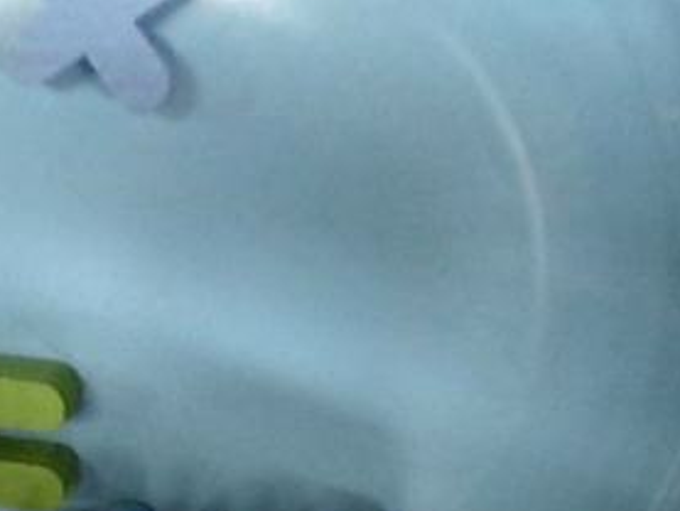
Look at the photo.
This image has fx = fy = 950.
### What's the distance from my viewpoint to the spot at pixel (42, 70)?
Approximately 0.135 m.

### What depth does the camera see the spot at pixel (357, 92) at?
Approximately 0.139 m.

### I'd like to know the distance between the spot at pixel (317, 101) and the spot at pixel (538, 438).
Approximately 0.064 m.

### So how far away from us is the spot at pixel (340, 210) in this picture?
Approximately 0.145 m.

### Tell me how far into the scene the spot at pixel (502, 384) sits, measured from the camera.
Approximately 0.152 m.

